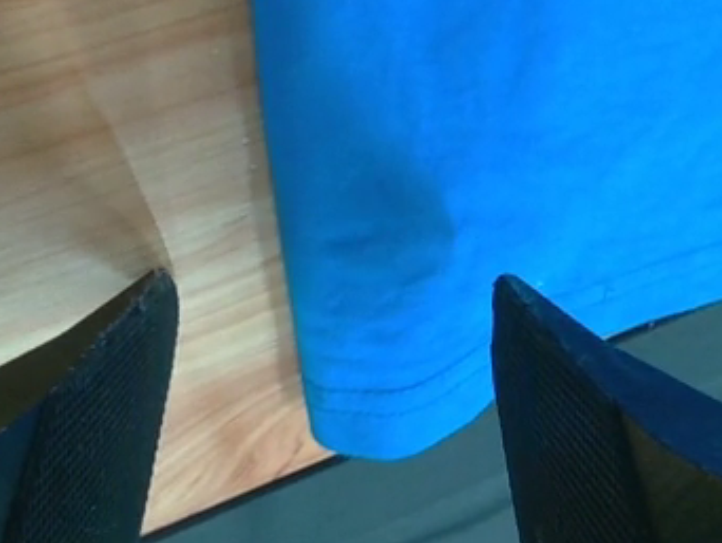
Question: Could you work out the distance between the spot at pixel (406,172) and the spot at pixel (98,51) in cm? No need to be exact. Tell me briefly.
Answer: ~6 centimeters

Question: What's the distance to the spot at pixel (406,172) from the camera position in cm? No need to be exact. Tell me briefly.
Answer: Approximately 15 centimeters.

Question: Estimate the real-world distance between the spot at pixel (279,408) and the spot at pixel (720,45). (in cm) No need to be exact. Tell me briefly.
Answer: approx 12 centimeters

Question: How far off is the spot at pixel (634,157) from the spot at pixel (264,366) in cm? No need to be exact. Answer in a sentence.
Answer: The distance is about 9 centimeters.

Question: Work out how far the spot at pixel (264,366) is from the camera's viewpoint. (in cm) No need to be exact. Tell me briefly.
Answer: Approximately 18 centimeters.

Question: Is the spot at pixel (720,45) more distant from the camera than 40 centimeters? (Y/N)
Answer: N

